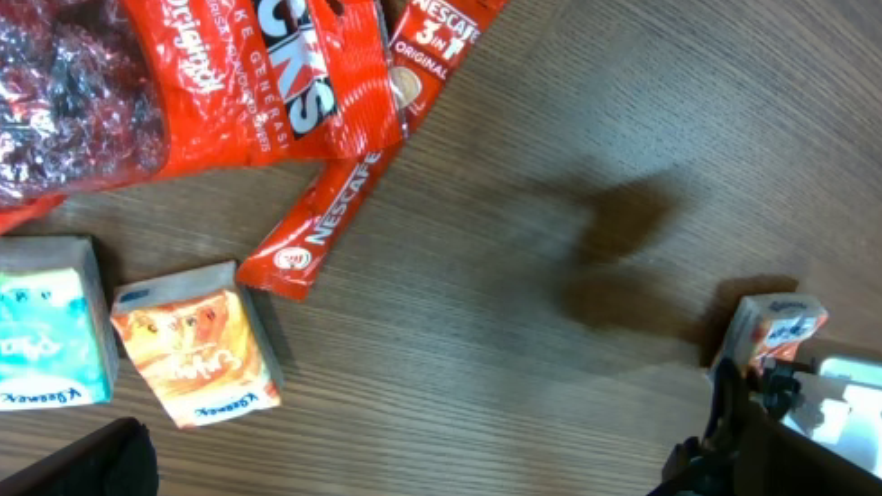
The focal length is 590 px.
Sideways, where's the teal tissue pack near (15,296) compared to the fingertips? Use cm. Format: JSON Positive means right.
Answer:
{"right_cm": -15.7}
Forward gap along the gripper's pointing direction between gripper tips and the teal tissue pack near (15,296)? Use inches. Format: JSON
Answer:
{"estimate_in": 4.3}
